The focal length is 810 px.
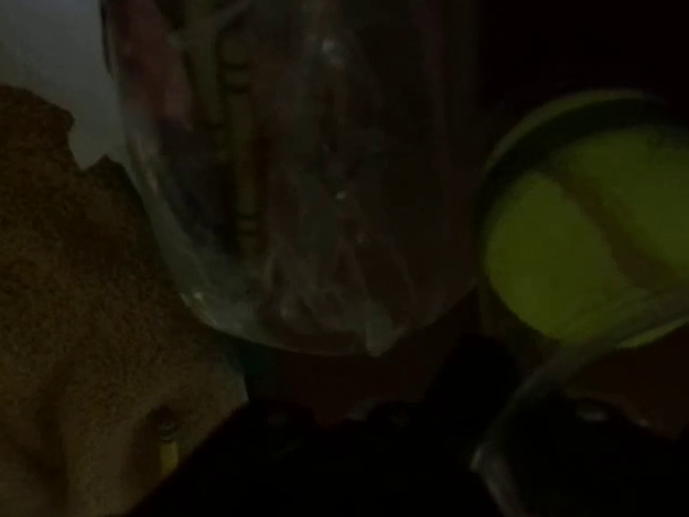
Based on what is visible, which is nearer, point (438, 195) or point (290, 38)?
point (290, 38)

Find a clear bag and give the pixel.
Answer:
(294, 125)

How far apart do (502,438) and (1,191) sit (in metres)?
0.185

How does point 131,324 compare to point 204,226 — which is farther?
point 131,324

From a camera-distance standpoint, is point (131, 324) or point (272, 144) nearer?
point (272, 144)

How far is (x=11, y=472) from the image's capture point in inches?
13.97

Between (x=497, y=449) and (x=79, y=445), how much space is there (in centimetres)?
25.8

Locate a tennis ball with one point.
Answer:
[613, 223]

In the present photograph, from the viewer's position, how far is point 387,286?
0.230 m

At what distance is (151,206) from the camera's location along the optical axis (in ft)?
0.730

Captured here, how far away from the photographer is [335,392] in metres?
0.309

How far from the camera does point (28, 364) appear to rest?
1.005 feet

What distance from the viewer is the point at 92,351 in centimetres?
30.0

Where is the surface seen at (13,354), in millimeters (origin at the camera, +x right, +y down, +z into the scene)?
(-124, 36, 302)

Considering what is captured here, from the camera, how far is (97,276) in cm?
27.2

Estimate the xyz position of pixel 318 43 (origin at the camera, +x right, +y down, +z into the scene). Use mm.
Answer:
(-6, -47, 179)

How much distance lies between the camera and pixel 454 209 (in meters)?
0.220

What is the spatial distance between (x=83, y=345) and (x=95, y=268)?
4.3cm

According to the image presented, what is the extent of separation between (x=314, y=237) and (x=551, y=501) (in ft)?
0.384
